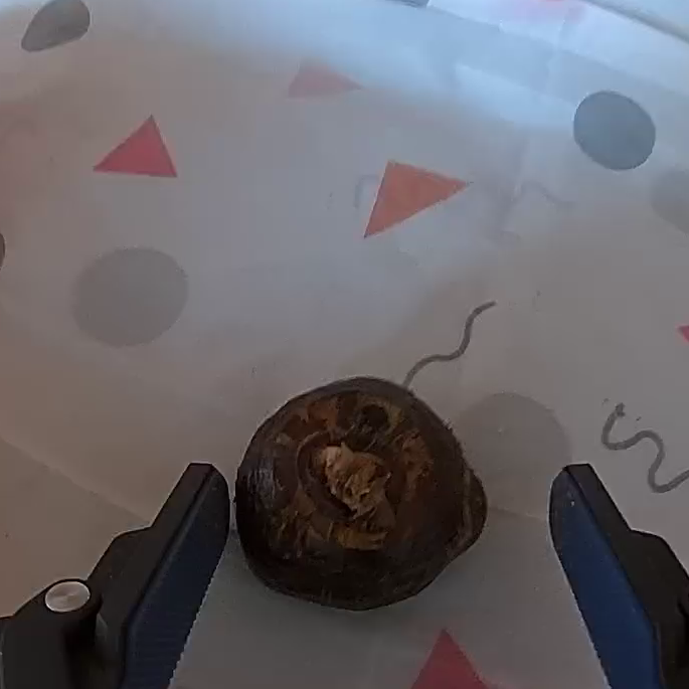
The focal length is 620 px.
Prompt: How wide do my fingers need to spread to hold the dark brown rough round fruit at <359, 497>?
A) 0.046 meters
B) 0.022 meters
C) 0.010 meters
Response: A

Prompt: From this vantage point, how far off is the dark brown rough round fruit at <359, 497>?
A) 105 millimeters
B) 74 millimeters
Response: A

